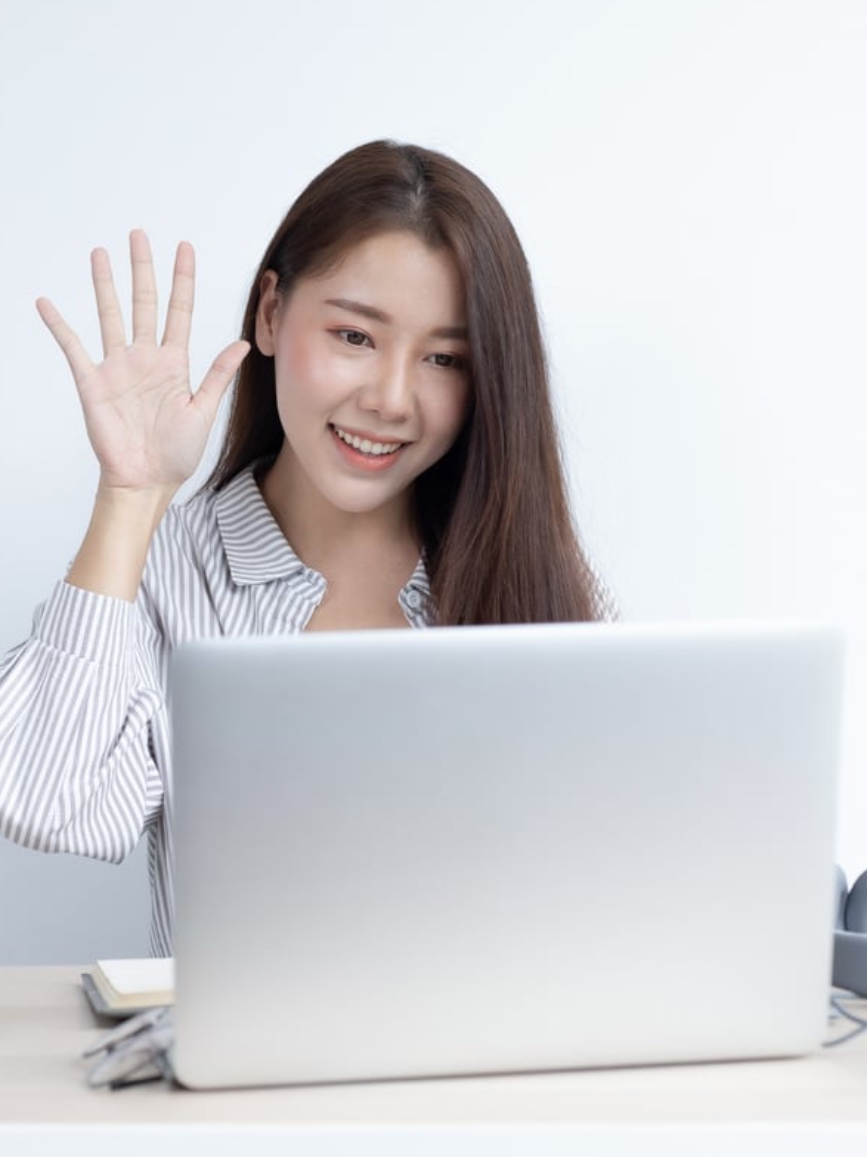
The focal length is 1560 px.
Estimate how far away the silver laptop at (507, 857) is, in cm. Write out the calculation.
Endpoints: (173, 857), (832, 857)
True span ≈ 32.2 cm
Span in pixels = 832 - 173 = 659 px
Depth = focal length * true span / span in pixels = 1560 * 32.2 / 659 = 76.2 cm
